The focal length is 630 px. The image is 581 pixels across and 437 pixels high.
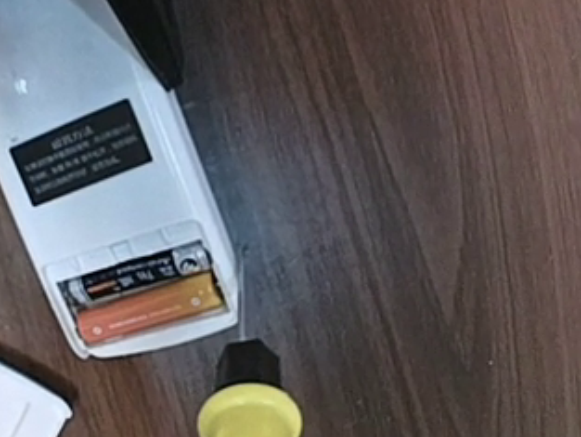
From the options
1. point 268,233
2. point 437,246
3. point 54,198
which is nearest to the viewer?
point 54,198

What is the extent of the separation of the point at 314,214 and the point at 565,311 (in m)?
0.12

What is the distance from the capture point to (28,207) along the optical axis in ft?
0.51

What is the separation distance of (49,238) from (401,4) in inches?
5.67

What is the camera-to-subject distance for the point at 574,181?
249 mm

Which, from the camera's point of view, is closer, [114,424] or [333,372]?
[114,424]

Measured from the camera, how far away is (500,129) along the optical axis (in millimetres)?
233

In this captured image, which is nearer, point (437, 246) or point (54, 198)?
point (54, 198)

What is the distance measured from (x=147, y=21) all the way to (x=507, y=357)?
191 mm

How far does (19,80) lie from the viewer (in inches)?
5.75

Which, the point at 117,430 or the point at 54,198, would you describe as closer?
the point at 54,198

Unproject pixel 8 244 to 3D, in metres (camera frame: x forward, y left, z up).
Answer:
(0.174, 0.083, -0.009)

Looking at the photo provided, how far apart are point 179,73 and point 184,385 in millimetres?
101

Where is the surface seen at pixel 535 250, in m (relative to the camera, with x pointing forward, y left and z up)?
(0.243, -0.099, -0.014)

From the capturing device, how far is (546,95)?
0.24 meters

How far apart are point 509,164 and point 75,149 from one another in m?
0.16

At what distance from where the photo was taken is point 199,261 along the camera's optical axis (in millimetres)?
164

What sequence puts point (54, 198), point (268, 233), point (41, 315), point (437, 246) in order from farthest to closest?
point (437, 246)
point (268, 233)
point (41, 315)
point (54, 198)

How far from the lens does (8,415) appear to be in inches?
6.84

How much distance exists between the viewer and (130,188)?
155mm

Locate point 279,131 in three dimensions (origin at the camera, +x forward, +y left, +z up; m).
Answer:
(0.202, 0.004, 0.028)

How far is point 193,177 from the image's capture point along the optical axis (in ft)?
0.52

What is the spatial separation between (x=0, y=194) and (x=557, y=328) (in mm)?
220
